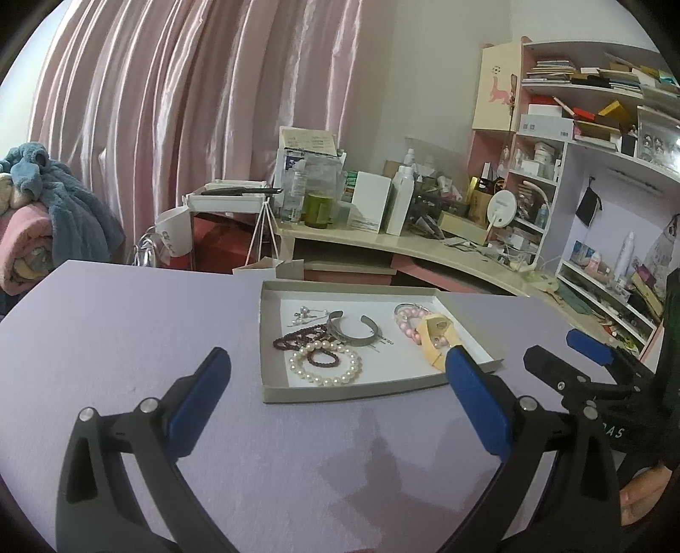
> In this photo, does the spot at (499, 157) lie less than 480 mm from the point the shot was taken from? Write 1 for yes and 0 for no.
0
> Work out how far the spot at (284, 108) is from the camera's viewpoint. Measure in mm. Just the number.
868
> How far back from the lens is the spot at (288, 243)? Measure in mm. Just the number.
697
> Taking the spot at (483, 394) as the reference, how far behind it is the spot at (281, 104) in depth? Measure in mm. Just the number.
787
